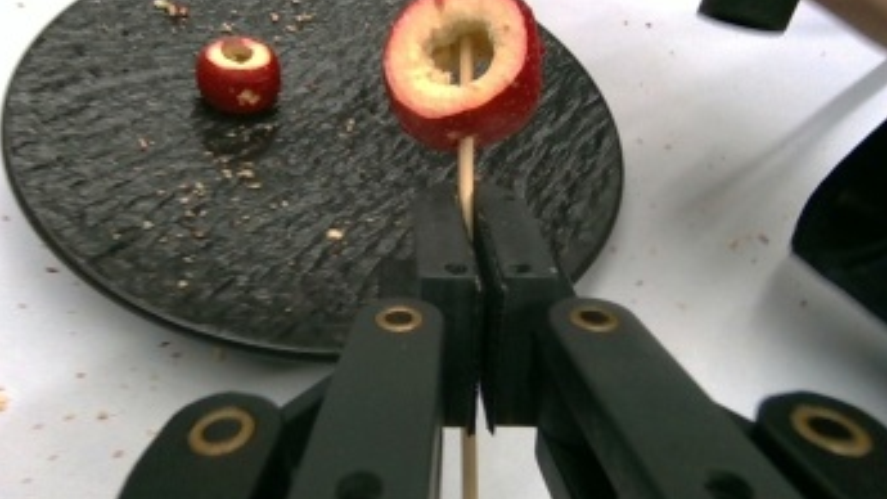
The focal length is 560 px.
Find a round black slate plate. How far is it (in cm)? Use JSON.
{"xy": [183, 201], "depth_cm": 16.8}
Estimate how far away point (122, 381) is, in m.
0.144
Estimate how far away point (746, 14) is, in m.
0.148
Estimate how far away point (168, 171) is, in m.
0.175
